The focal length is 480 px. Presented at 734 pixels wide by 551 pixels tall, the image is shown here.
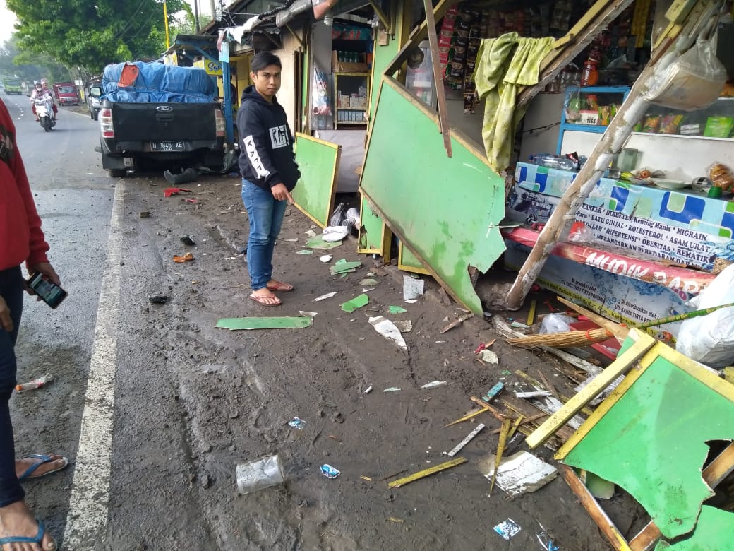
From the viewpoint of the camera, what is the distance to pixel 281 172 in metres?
4.11

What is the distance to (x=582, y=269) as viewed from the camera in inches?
158

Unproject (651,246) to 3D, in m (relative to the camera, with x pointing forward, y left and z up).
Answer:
(3.55, -2.12, 0.21)

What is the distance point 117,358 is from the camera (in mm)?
3441

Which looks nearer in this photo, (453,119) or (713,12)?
(713,12)

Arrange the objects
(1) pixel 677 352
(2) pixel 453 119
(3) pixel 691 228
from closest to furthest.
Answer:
(1) pixel 677 352 < (3) pixel 691 228 < (2) pixel 453 119

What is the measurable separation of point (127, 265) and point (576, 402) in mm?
4714

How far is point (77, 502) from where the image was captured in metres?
2.23

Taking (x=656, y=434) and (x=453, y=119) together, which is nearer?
(x=656, y=434)

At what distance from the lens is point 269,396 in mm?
3086

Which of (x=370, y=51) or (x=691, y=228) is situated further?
(x=370, y=51)

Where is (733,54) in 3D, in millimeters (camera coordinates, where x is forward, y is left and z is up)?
(3734, -2874, 1729)

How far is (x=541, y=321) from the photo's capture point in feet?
13.3

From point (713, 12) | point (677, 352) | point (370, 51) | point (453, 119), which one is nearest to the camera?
point (677, 352)

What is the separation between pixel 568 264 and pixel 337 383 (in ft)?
7.54

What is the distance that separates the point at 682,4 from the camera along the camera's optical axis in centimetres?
255

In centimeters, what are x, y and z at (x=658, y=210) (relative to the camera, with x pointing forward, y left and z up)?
(350, -214, 48)

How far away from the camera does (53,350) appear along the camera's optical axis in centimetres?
354

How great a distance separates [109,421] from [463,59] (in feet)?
15.7

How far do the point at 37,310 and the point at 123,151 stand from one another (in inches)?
219

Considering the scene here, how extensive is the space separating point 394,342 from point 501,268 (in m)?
1.61

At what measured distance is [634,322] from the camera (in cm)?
371

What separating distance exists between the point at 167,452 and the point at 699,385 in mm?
2582
